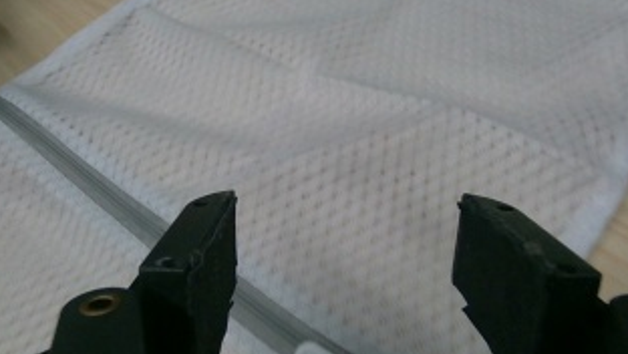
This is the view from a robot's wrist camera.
distance camera the spot at pixel (87, 11)
(Unit: cm) No need to be exact.
=> 28
Find the real distance, not the image one, between the spot at pixel (228, 97) and the spot at pixel (180, 143). (Unit: cm) No need to be exact.
=> 4
At what distance from the camera does the spot at pixel (228, 97) appear? (Unit: cm) No need to be exact.
=> 22
From the camera, how far is the spot at pixel (321, 290)? (Unit: cm) No need to be exact.
=> 16
Checking: how far is the spot at pixel (268, 175) from my camera right now? (Unit: cm) No need to be exact.
=> 19
Tell me how far into the scene the spot at pixel (153, 173) sits, measured from the camera. (Unit: cm) No need to be exact.
=> 20
please estimate depth for the spot at pixel (174, 35)
(Unit: cm) No need to be exact.
=> 26
